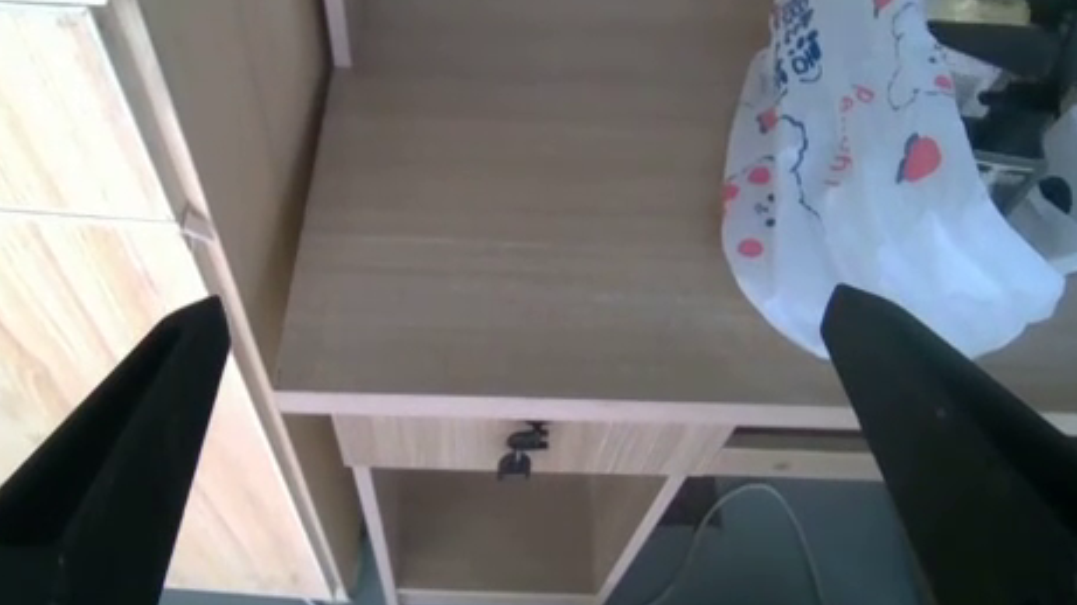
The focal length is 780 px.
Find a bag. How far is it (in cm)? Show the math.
Location: (853, 192)
Opposite edges: (725, 208), (958, 117)
Size in the image = √((958 − 725)² + (208 − 117)²) = 250 px
Real size ≈ 14.6 cm
Distance = focal length × real size / size in the image = 780 × 14.6 / 250 = 45.6 cm
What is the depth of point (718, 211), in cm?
58.2
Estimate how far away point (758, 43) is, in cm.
69.9
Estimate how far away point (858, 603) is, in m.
1.111
